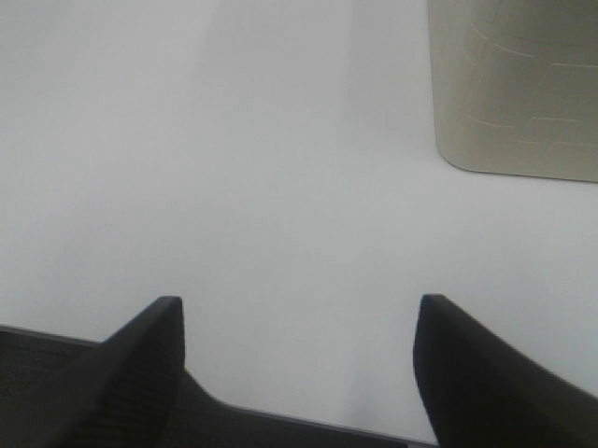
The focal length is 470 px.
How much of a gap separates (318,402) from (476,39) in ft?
0.855

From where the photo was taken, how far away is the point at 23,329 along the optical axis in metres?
0.329

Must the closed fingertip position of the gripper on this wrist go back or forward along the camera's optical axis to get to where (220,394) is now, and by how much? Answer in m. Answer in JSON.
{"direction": "forward", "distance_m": 0.188}

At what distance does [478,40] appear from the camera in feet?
1.021

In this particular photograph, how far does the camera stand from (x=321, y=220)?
1.241ft

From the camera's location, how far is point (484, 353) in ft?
0.288

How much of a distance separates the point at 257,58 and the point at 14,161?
0.244 meters

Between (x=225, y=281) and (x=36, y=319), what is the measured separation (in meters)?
0.133

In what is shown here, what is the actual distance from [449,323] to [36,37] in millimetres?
544

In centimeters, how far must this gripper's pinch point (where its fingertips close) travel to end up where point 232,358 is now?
21.7

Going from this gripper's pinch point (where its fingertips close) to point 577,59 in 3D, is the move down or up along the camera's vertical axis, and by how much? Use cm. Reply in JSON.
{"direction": "up", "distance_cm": 12.4}

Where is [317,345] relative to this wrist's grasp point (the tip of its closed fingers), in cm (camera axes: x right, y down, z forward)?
(1.2, 6.4, 20.4)

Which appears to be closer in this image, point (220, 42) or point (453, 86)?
point (453, 86)

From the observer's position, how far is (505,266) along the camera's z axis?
35.7 cm

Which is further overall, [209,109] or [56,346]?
[209,109]

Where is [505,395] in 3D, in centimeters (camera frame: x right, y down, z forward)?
(3.3, 3.0, 7.6)

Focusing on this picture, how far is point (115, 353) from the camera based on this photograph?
0.087 meters

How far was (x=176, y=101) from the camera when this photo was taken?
1.472ft

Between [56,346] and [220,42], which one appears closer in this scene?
[56,346]

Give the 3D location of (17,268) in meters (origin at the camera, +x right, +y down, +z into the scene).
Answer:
(-0.212, 0.046, 0.355)

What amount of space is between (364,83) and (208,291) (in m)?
0.256

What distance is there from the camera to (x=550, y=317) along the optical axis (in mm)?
335

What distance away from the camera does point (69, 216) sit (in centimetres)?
38.0

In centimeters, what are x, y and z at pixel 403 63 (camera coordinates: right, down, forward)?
(10.6, -14.6, 47.7)

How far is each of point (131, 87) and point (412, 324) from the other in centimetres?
34.0
